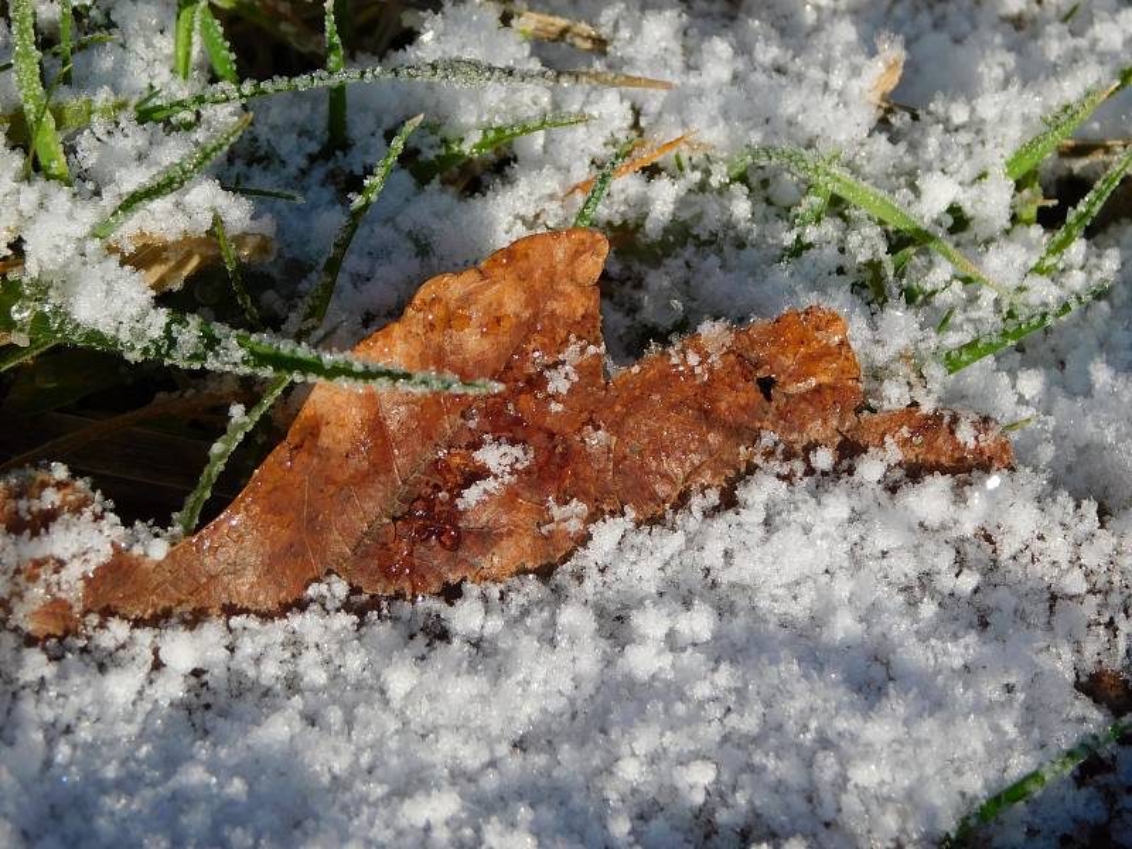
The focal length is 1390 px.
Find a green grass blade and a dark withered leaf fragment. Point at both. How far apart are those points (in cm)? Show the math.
Green grass blade: at (402, 72), depth ≈ 13.6 cm
Dark withered leaf fragment: at (522, 442), depth ≈ 13.0 cm
Difference in the image plane ≈ 3.8 cm
Depth difference = 13.6 - 13.0 = 0.6 cm
Distance = sqrt(difference in the image plane^2 + depth difference^2) = sqrt(3.8^2 + 0.6^2) = 3.8 cm
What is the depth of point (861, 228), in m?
0.15
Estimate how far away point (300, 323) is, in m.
0.14
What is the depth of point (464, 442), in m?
0.13
